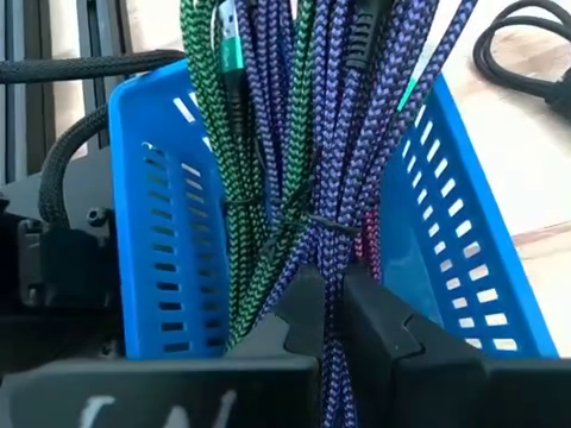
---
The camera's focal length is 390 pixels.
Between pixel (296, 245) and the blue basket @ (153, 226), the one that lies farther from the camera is the blue basket @ (153, 226).
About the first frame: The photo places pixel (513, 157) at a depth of 163 mm.
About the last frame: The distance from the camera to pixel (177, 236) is 161 mm.
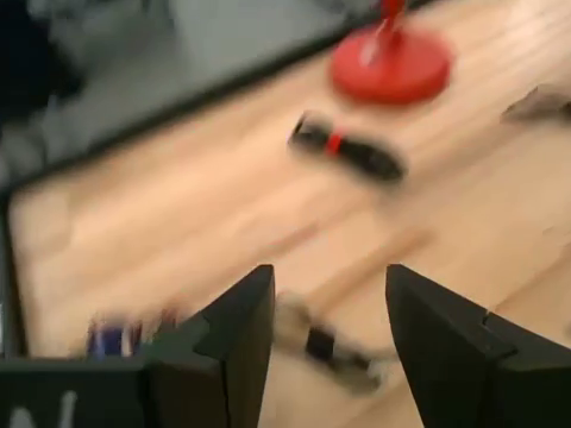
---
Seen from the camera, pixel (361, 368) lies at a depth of 269 mm.
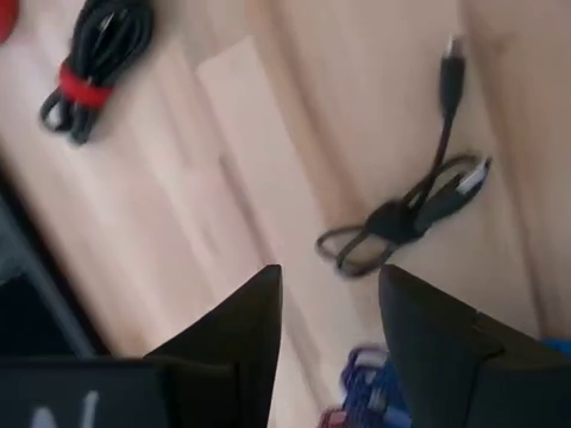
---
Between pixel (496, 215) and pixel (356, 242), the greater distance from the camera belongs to pixel (356, 242).
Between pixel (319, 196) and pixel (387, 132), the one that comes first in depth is pixel (387, 132).
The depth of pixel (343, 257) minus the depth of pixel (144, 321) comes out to -135 mm.
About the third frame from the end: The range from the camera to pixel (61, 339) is 143 mm.
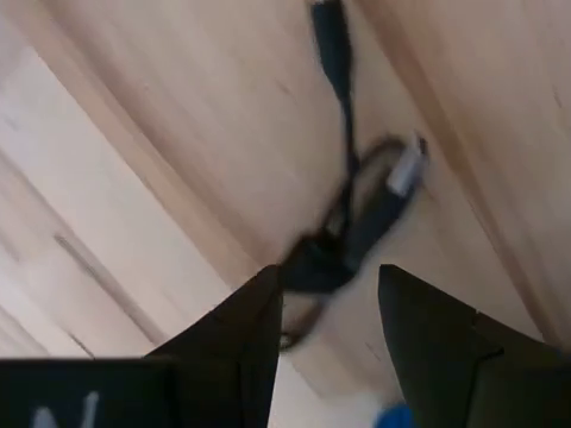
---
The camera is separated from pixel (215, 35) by 119 mm.
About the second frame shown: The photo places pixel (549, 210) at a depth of 324 mm.
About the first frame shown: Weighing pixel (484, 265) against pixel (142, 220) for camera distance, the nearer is pixel (484, 265).
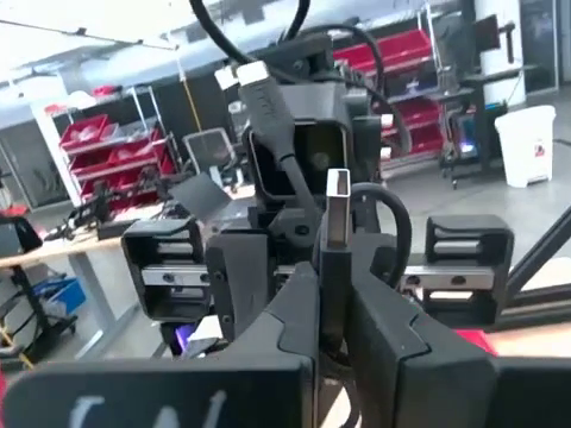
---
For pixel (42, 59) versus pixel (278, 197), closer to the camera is pixel (278, 197).
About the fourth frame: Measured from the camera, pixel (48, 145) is 148 mm away.
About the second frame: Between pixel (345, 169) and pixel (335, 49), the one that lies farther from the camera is pixel (335, 49).
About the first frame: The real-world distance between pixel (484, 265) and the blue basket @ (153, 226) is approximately 116 mm.
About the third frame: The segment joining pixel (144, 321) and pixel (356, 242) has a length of 235 mm.
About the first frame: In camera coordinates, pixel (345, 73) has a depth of 96 mm.
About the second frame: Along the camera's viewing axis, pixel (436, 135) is 402 mm out.
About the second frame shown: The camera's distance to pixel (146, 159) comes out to 451 mm.
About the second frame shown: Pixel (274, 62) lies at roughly 517 mm from the camera.
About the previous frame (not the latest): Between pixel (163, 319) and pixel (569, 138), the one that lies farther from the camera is pixel (163, 319).
